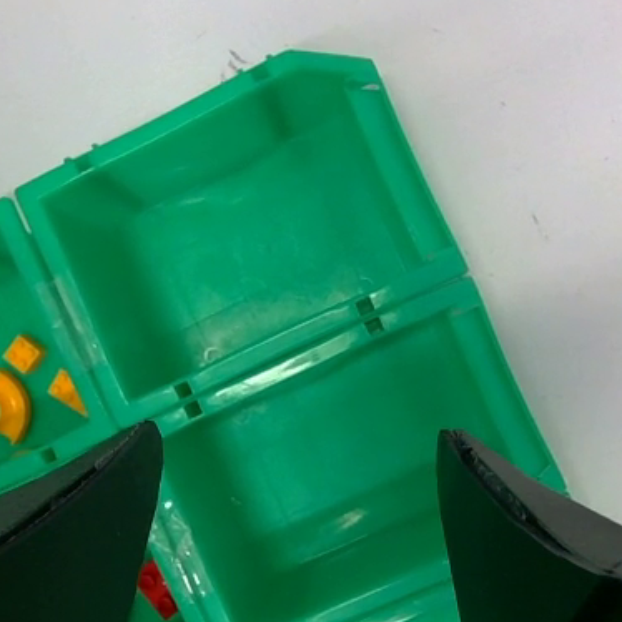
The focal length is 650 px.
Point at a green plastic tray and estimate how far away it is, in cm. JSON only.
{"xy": [230, 228], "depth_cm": 36.5}
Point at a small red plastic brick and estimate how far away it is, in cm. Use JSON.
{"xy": [160, 606], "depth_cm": 35.8}
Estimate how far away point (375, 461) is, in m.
0.365
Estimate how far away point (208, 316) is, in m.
0.367
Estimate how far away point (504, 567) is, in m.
0.097
